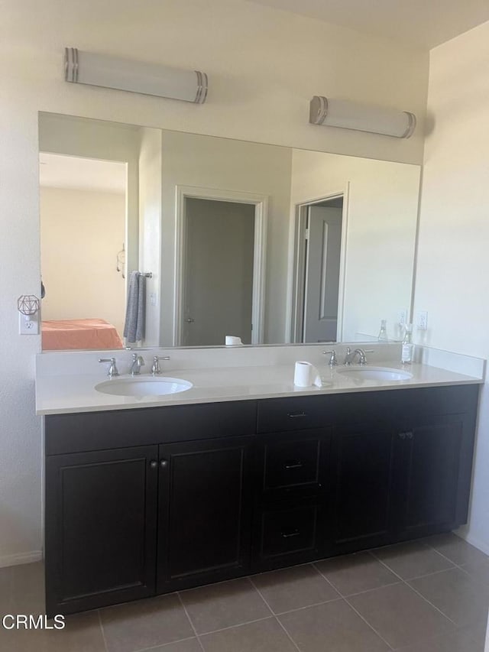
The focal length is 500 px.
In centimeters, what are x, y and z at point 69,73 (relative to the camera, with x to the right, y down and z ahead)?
(-72, -104, 206)

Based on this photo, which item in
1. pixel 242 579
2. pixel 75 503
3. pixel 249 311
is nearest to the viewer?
pixel 75 503

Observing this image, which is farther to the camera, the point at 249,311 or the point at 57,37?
the point at 249,311

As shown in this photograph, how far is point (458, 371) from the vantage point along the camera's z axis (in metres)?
2.65

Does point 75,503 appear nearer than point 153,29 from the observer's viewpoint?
Yes

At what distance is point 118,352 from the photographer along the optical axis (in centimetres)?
234

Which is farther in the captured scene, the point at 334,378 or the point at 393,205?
the point at 393,205

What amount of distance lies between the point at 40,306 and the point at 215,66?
1380 millimetres

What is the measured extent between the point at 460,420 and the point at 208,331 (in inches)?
53.2

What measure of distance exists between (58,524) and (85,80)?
1769mm

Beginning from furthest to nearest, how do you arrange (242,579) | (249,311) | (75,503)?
1. (249,311)
2. (242,579)
3. (75,503)

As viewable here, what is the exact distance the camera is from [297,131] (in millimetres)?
2566

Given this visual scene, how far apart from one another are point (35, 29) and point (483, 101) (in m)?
2.11

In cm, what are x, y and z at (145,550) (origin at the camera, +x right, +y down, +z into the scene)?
(-39, 88, 195)

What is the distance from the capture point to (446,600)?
213 centimetres

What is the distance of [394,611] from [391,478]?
569 millimetres

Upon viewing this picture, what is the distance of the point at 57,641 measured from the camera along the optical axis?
181cm

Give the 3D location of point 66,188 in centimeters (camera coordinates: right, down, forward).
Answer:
(-78, -60, 219)

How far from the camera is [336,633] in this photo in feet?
6.27

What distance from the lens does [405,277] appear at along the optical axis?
296 centimetres

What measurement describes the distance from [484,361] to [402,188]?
1.09m

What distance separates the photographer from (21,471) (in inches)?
88.4

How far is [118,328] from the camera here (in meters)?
2.36
